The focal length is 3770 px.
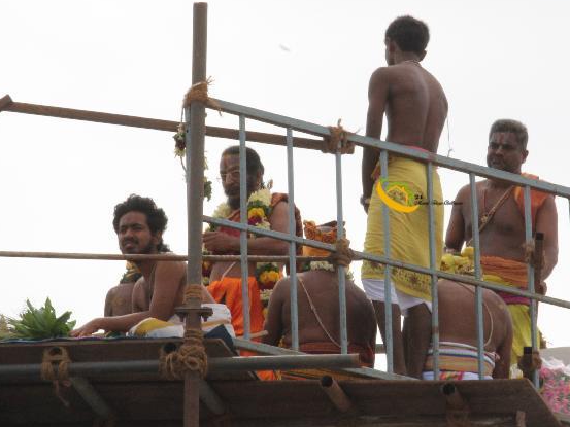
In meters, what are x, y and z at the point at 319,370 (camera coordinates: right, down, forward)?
(0.17, 0.78, 18.57)

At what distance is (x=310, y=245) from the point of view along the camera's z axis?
1800cm

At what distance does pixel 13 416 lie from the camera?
1916cm

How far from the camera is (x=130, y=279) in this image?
23.0 metres

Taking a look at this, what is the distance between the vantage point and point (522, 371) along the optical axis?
19508 mm

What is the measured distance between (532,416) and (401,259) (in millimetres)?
1067

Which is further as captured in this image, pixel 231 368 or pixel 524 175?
pixel 524 175

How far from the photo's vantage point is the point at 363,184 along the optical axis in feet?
65.0

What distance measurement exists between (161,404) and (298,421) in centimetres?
70

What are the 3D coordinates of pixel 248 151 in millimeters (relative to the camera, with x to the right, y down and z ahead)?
(-205, -352, 21498)

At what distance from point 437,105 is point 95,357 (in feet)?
12.2

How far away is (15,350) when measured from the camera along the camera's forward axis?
17.5m

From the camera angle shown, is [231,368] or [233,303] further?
[233,303]

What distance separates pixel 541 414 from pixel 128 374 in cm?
234

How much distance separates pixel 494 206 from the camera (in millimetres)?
22128

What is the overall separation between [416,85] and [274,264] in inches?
82.3

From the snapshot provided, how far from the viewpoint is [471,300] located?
19427 millimetres

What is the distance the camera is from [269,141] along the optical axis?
20.1 metres

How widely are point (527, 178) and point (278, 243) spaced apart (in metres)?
1.79

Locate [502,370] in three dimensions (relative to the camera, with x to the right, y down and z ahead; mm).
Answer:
(1141, 827, 19804)
